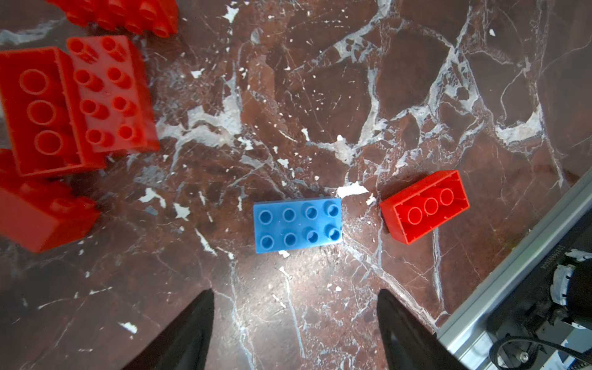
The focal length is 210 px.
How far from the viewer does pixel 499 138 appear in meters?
0.20

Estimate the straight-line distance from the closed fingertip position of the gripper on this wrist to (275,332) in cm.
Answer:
9.4

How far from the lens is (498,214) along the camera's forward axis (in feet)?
0.67

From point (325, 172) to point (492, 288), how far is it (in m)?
0.20

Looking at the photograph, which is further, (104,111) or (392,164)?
(392,164)

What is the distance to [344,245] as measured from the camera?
175 mm

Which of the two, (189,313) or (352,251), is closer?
(189,313)

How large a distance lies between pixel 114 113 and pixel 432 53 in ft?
0.83

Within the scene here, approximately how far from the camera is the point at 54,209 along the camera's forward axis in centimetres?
11.3

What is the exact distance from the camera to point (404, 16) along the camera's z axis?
0.18 m

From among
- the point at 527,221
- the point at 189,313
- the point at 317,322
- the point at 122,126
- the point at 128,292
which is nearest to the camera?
the point at 189,313

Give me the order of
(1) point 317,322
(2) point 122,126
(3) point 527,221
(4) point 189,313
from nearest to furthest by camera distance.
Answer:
(4) point 189,313 → (2) point 122,126 → (1) point 317,322 → (3) point 527,221

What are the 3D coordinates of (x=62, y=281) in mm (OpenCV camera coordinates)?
(-154, 61, 138)

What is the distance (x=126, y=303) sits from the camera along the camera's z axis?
145 mm

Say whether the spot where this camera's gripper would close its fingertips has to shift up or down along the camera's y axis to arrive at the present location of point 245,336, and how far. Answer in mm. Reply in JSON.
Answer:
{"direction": "down", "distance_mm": 61}

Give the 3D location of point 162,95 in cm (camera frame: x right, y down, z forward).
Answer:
(-9.4, -5.8, 14.7)

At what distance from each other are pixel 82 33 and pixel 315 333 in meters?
0.27

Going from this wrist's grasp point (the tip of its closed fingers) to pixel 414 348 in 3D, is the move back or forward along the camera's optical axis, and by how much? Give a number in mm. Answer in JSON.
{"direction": "back", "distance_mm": 30}

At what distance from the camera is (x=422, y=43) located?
0.610 feet

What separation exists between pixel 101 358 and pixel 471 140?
1.123 feet

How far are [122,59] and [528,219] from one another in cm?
37.2

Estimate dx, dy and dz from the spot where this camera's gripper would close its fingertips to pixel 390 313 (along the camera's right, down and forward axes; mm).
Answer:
(38, -3, -14)

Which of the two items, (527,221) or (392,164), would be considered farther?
(527,221)

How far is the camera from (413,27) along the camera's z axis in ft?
0.60

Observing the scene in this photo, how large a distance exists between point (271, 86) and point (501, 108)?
0.23 metres

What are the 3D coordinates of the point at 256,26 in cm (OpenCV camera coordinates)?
(-2.9, -11.2, 15.8)

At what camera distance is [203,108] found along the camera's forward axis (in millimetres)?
152
